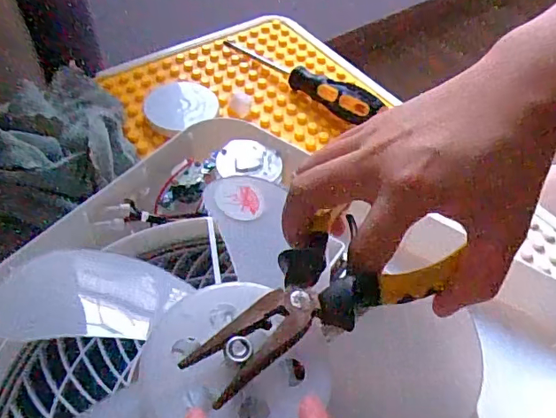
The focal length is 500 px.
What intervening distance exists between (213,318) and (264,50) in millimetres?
386

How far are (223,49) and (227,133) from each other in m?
0.187

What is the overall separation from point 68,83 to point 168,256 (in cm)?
21.1

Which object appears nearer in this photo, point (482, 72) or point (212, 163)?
point (482, 72)

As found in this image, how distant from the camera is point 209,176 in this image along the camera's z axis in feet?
1.243

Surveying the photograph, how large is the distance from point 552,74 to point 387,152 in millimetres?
89

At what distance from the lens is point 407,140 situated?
0.232m

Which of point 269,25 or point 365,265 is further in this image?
point 269,25

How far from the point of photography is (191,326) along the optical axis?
240 millimetres

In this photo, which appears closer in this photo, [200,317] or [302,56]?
[200,317]

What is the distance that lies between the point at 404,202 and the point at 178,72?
35.6 cm

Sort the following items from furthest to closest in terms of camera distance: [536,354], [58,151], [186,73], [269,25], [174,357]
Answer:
[269,25]
[186,73]
[58,151]
[536,354]
[174,357]

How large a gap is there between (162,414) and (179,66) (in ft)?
1.285

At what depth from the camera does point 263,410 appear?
0.214 meters

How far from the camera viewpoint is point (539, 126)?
21.9cm

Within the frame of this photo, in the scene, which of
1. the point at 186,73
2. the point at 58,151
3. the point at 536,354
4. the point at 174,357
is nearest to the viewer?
the point at 174,357

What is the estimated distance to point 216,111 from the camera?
0.466m

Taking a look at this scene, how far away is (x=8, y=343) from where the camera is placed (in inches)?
10.85

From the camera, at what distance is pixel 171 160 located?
15.04 inches

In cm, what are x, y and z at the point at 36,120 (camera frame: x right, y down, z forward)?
(-18.4, -6.7, 38.5)

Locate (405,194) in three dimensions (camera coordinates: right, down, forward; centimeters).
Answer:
(5.7, -0.7, 22.6)

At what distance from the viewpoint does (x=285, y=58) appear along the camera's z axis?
21.66 inches

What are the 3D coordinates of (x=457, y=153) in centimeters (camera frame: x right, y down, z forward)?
(7.9, -2.4, 22.2)
